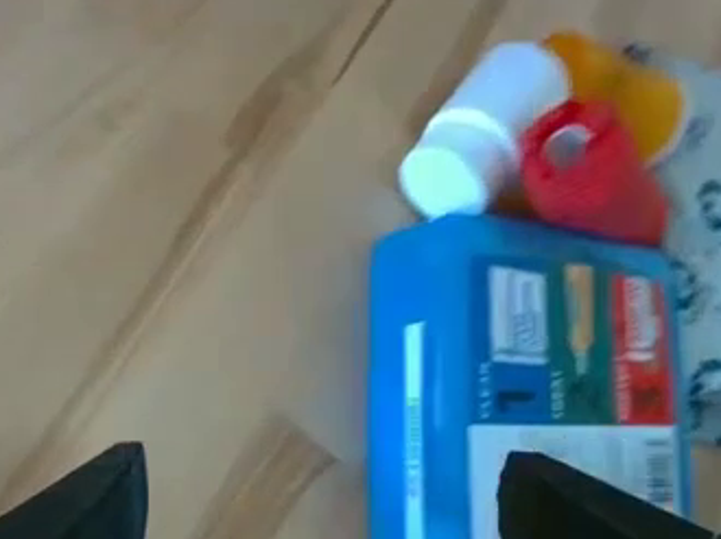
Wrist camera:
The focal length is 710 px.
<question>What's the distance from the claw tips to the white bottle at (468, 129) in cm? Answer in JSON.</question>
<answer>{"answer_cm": 18.5}</answer>
